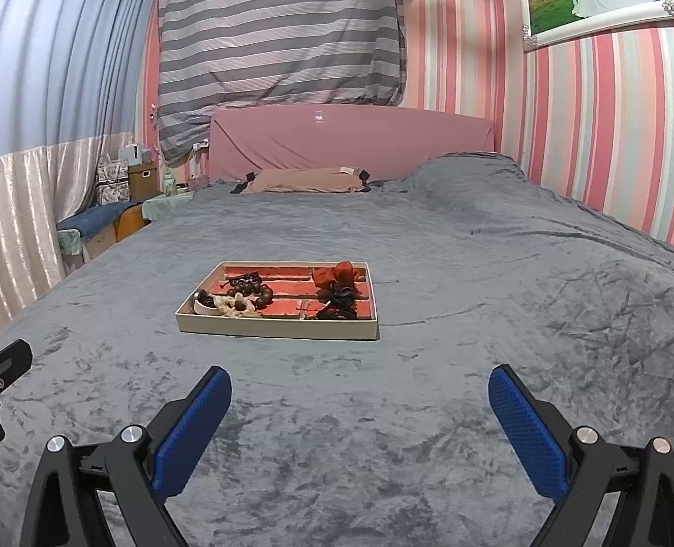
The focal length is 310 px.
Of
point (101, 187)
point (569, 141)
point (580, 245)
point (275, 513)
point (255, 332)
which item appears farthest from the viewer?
point (101, 187)

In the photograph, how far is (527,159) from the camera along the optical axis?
1549 millimetres

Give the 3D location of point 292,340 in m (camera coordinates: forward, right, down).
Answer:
(0.470, -0.068, 0.101)

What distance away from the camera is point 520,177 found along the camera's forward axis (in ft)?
4.90

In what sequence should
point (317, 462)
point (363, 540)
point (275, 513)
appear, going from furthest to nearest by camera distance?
point (317, 462), point (275, 513), point (363, 540)

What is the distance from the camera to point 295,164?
6.482 ft

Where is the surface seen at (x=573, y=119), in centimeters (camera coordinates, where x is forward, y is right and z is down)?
(107.3, 113.9, -77.4)

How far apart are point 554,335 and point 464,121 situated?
194.9 centimetres

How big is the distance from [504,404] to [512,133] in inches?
84.69

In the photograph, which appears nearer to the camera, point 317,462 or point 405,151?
point 317,462

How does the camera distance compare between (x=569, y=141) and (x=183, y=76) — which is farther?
(x=183, y=76)

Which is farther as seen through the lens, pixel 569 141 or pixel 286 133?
pixel 286 133

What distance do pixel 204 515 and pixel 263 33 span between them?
2341 mm

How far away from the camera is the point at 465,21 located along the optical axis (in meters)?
1.62

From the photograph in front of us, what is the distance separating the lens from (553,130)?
4.108 feet

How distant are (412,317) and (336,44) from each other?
197.4cm

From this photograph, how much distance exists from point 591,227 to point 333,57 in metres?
1.84

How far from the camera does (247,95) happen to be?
6.068 ft

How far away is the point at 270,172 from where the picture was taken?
192.0 cm

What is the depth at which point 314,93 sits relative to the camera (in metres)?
1.88

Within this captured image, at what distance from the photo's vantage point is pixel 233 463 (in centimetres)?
26.2

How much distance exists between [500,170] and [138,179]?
95.79 inches

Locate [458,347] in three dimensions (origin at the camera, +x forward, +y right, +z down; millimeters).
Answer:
(444, 183, 112)
